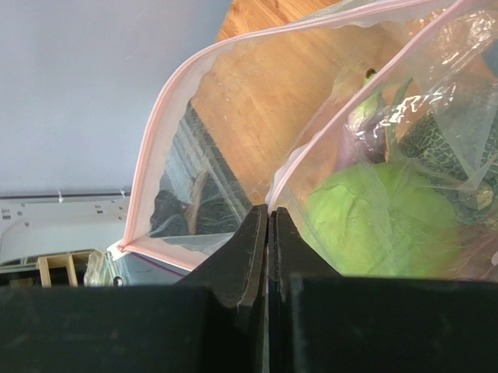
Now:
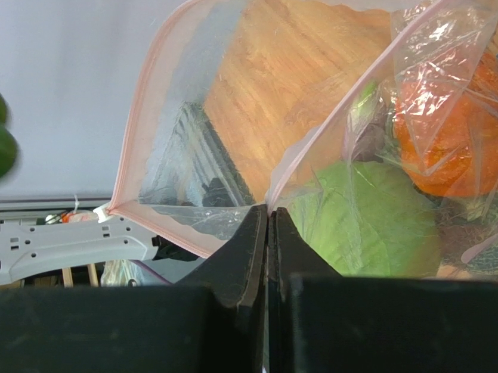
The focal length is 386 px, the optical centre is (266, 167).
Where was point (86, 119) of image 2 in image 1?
[70, 113]
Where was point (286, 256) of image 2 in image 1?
on the gripper
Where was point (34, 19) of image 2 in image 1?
[18, 9]
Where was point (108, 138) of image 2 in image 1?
[93, 133]
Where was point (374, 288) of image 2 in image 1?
on the gripper
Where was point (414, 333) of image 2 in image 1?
on the gripper
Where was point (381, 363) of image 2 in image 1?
on the gripper
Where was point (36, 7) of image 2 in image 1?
out of view
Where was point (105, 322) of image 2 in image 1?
on the gripper
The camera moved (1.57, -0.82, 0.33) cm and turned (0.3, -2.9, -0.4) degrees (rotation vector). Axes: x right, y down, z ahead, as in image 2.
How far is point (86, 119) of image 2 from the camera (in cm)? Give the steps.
In image 1: (70, 113)
Lens distortion: small
With the camera's turn undone = (70, 113) rotated by (-0.3, 2.9, 0.4) degrees = (94, 115)
Parallax in x = 94 − 86 = 8 px, too small to triangulate
Depth by eye ≈ 74.7 cm
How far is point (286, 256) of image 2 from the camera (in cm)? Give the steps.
In image 1: it moves with the camera, so can't triangulate
Depth by eye ≈ 9.2 cm
